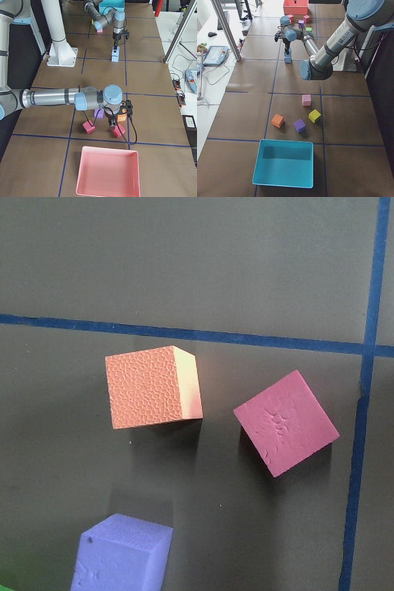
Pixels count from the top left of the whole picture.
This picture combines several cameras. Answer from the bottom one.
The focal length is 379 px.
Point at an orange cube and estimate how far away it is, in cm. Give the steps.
Position in the image: (153, 398)
Endpoints: (108, 392), (198, 380)
Size in the image = sqrt((198 - 108)**2 + (392 - 380)**2) = 91 px
Physical size ~ 8.0 cm
Distance from the camera = focal length * physical size / size in the image = 379 * 8.0 / 91 = 33.3 cm
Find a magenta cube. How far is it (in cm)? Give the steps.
Position in the image: (286, 423)
Endpoints: (264, 390), (308, 458)
Size in the image = sqrt((308 - 264)**2 + (458 - 390)**2) = 81 px
Physical size ~ 6.1 cm
Distance from the camera = focal length * physical size / size in the image = 379 * 6.1 / 81 = 28.5 cm
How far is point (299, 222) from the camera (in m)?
0.353
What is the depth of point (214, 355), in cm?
36.0
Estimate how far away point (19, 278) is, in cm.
39.0
